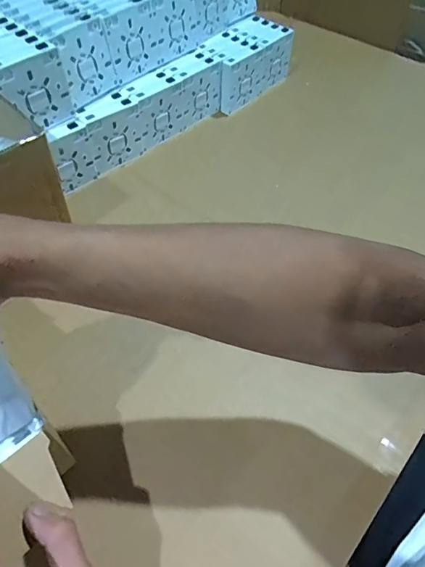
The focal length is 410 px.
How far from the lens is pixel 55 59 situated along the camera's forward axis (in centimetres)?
48.0

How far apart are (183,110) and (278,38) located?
216 millimetres

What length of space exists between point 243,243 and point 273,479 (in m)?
0.239

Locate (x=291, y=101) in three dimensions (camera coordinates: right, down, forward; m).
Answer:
(0.145, -0.337, 0.766)

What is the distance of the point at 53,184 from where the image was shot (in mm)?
459

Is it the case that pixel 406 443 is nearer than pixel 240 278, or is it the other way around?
pixel 240 278

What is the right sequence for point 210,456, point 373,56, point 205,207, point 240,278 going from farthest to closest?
1. point 373,56
2. point 205,207
3. point 210,456
4. point 240,278

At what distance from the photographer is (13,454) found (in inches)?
11.14

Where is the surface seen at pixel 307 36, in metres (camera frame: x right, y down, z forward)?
(0.209, -0.547, 0.916)

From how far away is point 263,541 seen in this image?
33.7 cm

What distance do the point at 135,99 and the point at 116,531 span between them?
0.521 m

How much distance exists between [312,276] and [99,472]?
0.269 metres

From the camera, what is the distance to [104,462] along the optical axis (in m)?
0.369

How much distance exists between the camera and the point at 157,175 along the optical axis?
1.983ft

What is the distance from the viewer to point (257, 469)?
0.367m

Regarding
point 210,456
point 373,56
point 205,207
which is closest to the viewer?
point 210,456

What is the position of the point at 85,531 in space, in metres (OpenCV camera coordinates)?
(-0.102, 0.200, 0.334)

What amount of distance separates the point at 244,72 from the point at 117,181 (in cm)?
28.9

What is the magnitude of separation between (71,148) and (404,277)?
0.463m

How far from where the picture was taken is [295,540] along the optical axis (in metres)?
0.335

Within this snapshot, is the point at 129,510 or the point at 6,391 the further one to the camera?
the point at 129,510

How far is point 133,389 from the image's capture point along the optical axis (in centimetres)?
41.5

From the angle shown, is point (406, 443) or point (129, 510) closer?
point (129, 510)
